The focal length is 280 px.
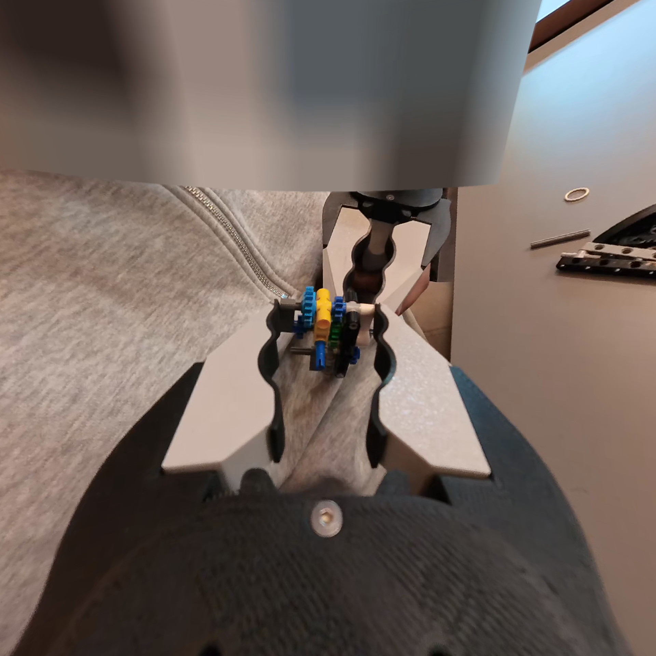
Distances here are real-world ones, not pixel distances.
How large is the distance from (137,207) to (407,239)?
167 millimetres

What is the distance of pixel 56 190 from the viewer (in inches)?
5.11

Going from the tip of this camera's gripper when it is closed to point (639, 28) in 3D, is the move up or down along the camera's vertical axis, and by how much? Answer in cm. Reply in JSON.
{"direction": "up", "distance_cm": 36.3}

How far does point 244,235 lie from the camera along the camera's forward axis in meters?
0.200

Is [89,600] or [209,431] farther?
[209,431]

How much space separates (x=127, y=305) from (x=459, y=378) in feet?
0.512

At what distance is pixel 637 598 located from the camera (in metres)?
0.116

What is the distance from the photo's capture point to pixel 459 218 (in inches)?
13.24

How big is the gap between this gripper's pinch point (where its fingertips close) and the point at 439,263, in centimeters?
22.2

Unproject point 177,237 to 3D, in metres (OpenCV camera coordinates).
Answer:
(-0.090, -0.054, 0.164)

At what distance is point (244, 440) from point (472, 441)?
56 mm

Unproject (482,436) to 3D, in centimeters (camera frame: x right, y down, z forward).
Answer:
(3.9, 2.7, 6.9)

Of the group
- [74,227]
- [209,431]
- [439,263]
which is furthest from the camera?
[439,263]

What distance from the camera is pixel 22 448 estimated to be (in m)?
0.098

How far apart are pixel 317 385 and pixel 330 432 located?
0.034m

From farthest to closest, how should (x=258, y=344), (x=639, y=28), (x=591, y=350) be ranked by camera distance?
(x=639, y=28)
(x=591, y=350)
(x=258, y=344)

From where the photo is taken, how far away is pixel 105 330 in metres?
0.129

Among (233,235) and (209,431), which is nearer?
(209,431)

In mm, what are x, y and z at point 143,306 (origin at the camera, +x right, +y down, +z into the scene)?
(-98, -12, 146)

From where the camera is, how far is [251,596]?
0.041 m

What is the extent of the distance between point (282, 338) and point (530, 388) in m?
0.172

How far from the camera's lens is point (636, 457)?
13.9cm

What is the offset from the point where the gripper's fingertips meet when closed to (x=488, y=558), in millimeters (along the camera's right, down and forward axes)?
(26, 52, -108)

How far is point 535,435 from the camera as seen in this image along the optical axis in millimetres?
168

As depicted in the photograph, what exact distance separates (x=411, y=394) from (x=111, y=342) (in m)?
0.135

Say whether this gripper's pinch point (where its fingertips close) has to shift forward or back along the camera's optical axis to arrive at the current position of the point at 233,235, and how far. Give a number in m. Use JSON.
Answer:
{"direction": "forward", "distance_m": 0.039}

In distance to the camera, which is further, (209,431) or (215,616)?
(209,431)
